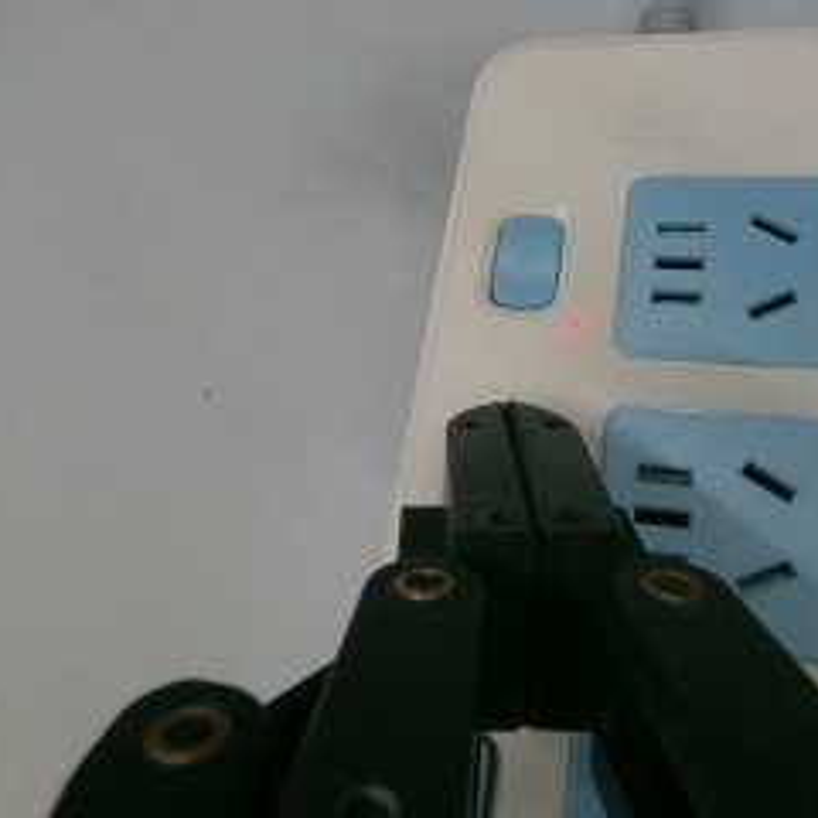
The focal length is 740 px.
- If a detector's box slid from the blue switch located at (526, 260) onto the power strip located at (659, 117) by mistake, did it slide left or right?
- Right
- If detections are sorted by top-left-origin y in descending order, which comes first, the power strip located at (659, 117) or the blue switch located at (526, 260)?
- The blue switch
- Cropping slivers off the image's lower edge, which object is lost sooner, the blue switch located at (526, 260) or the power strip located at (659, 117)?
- The blue switch
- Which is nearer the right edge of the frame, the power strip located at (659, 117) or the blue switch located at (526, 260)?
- The power strip
